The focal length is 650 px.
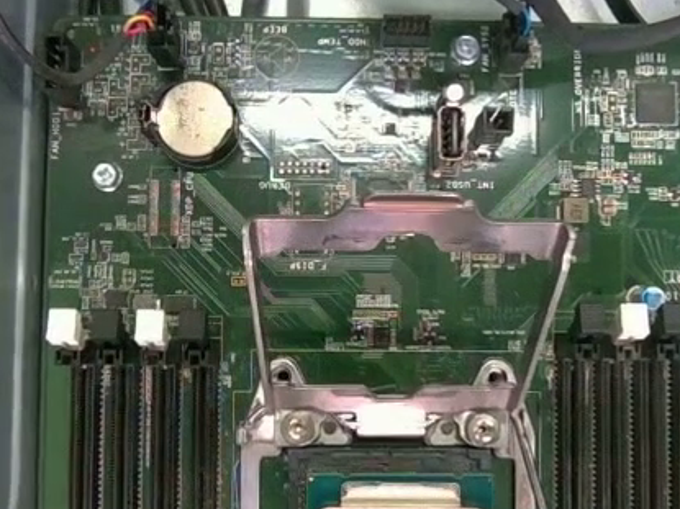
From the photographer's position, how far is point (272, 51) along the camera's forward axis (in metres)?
0.18

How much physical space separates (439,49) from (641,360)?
0.320ft

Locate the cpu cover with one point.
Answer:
[405, 223]

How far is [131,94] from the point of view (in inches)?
6.97

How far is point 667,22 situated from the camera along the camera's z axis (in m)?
0.17

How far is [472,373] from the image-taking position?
0.547 ft

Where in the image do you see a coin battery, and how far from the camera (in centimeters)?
(195, 123), 17.0 centimeters

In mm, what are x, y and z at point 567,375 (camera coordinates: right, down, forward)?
(59, 31, 165)

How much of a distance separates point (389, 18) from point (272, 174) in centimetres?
5.2

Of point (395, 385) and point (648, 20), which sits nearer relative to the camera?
point (395, 385)

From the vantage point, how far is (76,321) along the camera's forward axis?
153mm

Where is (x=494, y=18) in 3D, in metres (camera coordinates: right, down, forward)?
(0.044, -0.067, 0.191)

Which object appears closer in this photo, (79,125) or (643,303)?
(643,303)

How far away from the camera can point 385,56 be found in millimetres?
178

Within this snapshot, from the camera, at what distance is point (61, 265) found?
6.74 inches

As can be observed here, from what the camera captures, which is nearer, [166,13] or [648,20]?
[166,13]

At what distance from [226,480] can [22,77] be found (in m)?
0.11

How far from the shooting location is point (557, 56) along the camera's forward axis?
0.585 ft

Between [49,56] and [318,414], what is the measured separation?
113 mm
